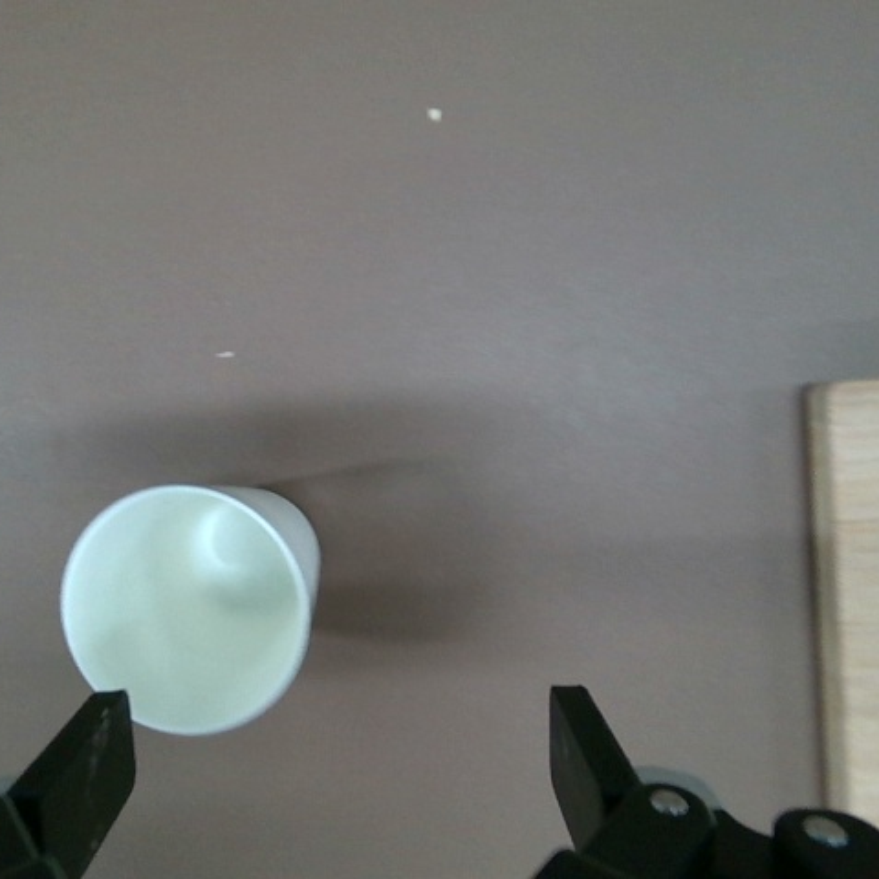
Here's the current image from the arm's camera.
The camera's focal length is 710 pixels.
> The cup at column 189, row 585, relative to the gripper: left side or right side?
left
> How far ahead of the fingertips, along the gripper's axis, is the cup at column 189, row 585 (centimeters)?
approximately 12.1 cm
